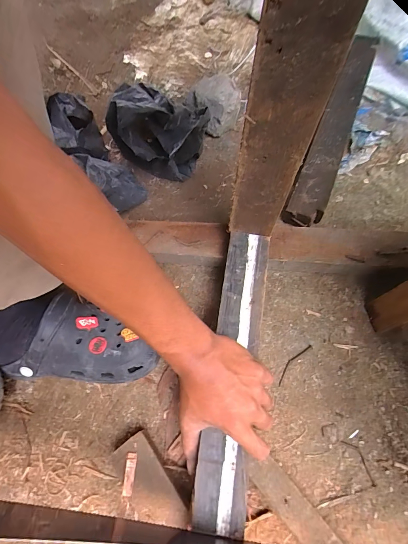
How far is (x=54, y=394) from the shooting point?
0.41 meters

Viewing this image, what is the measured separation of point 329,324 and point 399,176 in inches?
12.45

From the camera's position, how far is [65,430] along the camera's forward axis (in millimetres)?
395

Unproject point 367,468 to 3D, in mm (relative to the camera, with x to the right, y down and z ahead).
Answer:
(197, 237, 362)

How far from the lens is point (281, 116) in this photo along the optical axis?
0.25m

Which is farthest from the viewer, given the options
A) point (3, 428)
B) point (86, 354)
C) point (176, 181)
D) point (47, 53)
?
point (47, 53)

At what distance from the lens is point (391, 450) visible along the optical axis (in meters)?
0.37

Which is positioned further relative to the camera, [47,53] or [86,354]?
[47,53]

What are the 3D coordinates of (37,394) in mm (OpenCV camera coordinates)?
(-231, 171, 418)

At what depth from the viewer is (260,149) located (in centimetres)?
28.7

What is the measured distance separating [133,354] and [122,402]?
97mm

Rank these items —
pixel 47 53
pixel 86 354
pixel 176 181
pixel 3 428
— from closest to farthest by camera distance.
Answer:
pixel 86 354, pixel 3 428, pixel 176 181, pixel 47 53

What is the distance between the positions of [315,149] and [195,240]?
0.886 feet

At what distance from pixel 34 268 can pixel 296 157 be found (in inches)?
11.76

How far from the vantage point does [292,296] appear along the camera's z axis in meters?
0.45

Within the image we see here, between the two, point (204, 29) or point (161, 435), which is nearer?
point (161, 435)

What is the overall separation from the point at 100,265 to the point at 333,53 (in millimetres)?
216

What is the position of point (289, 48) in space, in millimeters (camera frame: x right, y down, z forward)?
(59, -153, 207)

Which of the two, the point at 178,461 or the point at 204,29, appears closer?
the point at 178,461

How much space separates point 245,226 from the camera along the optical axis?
1.341ft

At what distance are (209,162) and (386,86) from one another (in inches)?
16.67

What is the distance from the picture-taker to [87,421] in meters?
0.40

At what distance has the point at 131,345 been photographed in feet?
1.18
